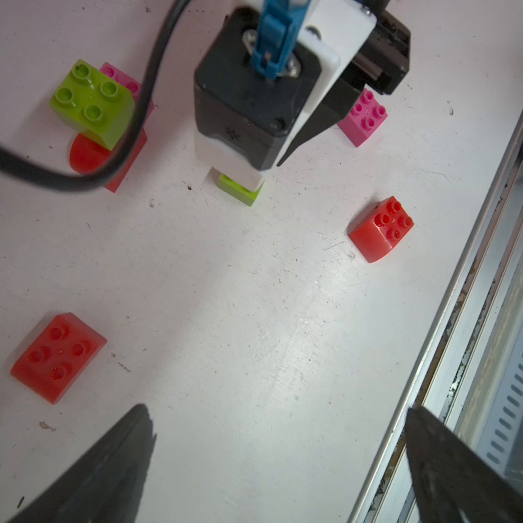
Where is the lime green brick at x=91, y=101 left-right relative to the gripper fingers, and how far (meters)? 0.10m to the left
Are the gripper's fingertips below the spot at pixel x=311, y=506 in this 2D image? no
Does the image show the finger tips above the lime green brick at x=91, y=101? no
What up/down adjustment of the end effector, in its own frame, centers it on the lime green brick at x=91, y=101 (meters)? 0.09m up
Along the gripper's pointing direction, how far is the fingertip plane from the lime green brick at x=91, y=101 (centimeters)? 12cm
